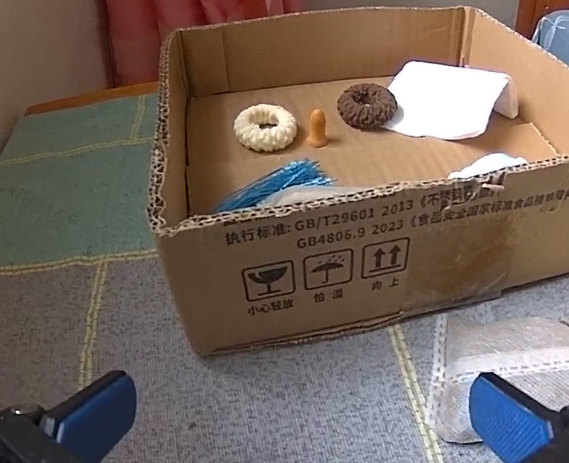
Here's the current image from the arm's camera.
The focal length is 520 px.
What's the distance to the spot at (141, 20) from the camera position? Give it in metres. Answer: About 0.766 meters
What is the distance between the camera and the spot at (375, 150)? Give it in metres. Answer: About 0.323 meters
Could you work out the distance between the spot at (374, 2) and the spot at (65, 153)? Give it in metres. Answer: About 1.040 meters
